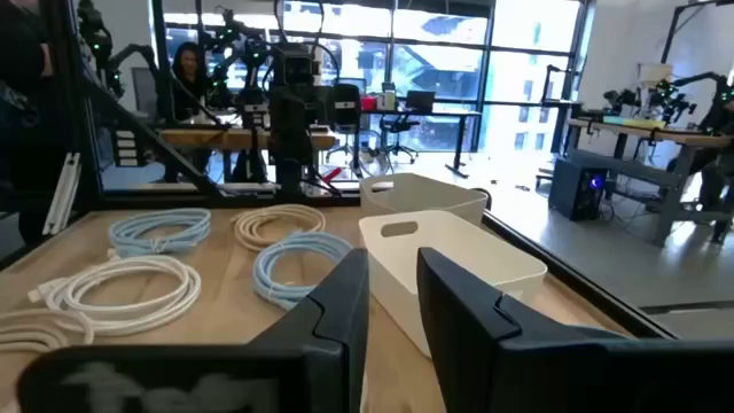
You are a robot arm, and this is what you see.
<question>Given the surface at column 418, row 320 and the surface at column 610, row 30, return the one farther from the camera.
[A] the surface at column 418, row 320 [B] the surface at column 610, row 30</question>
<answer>B</answer>
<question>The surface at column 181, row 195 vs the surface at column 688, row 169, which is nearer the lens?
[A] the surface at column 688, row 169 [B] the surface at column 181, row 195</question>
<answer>B</answer>
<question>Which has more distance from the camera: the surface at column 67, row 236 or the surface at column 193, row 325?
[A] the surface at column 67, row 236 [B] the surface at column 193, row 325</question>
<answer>A</answer>
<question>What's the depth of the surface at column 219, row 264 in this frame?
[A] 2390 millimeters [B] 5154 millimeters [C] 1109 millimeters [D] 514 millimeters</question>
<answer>D</answer>
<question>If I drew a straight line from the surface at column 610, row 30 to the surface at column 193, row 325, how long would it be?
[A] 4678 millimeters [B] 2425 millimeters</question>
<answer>A</answer>
